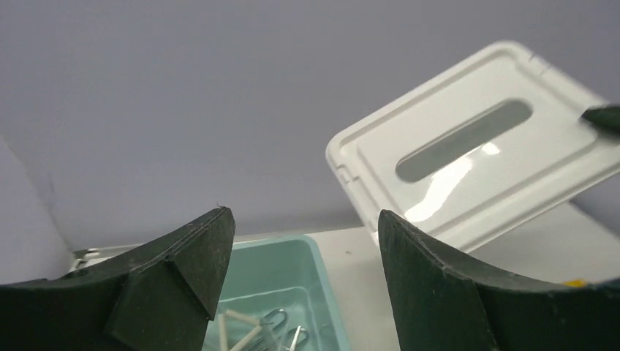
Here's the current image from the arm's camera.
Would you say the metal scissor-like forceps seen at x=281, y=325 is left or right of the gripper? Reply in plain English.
Relative to the end effector, the metal scissor-like forceps seen at x=281, y=325 falls on the left.
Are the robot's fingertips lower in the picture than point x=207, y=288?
No.
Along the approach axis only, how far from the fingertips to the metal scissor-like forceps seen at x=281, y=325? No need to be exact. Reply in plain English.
The metal scissor-like forceps seen at x=281, y=325 lie ahead of the gripper tips, along the gripper axis, by 57 millimeters.
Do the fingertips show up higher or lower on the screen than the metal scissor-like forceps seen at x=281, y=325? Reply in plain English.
The fingertips are higher in the frame.
